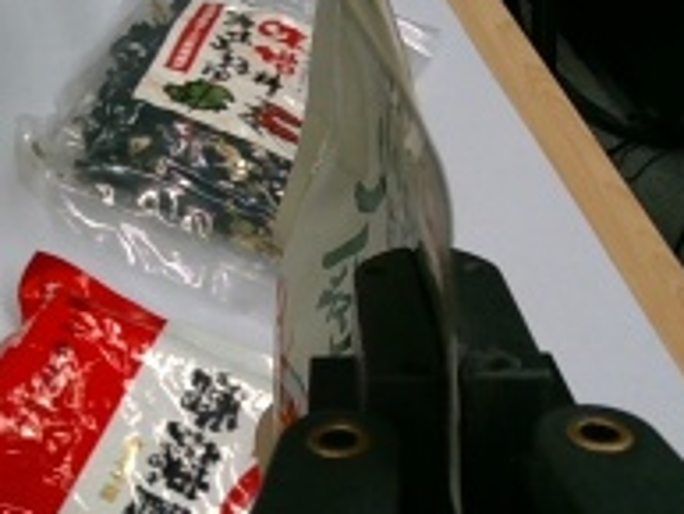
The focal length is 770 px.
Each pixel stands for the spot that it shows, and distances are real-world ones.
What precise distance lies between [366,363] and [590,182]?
1.578 feet

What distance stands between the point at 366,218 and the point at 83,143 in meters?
0.284

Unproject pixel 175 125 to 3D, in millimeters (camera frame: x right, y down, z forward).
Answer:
(-83, -66, 387)

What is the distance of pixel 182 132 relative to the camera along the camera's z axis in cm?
38.6

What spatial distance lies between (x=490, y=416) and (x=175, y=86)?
14.16 inches

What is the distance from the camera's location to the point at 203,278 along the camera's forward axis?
37.0cm

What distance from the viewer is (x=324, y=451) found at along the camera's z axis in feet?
0.228

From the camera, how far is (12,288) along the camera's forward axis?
344mm

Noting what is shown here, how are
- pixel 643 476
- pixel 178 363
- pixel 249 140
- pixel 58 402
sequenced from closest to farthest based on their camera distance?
pixel 643 476
pixel 58 402
pixel 178 363
pixel 249 140

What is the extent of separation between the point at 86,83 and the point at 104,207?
82mm

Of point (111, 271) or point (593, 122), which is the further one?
point (593, 122)

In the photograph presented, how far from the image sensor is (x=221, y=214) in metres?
0.376

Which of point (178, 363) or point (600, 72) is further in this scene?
point (600, 72)

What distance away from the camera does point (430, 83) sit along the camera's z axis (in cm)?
51.6

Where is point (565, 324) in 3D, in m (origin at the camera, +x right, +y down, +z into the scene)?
(0.124, 0.037, 0.426)

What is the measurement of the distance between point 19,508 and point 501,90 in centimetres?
39.9

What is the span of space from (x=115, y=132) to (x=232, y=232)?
7.6 cm

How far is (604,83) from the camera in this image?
174.3 centimetres

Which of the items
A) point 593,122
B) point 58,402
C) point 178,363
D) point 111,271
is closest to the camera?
point 58,402

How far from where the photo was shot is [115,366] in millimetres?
316

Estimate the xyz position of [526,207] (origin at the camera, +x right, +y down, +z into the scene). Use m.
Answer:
(0.113, -0.031, 0.472)

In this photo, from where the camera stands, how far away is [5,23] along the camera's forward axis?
0.435m
